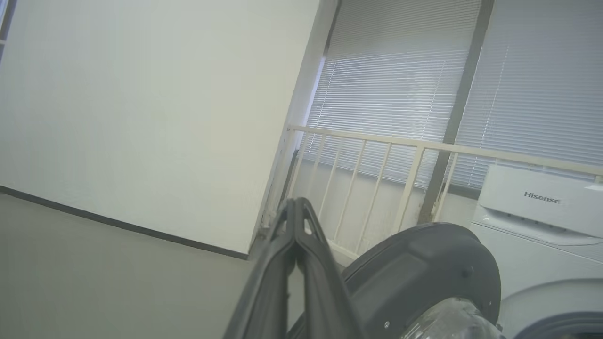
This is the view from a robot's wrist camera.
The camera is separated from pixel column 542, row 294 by 14.6 in.
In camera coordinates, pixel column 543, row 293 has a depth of 14.5 in.
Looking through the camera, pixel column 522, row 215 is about 15.9 in away.
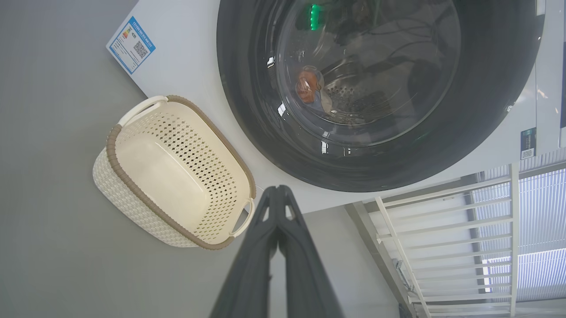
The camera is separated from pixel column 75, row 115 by 14.1 in.
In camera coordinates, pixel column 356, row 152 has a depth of 16.4 in.
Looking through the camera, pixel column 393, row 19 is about 12.4 in away.
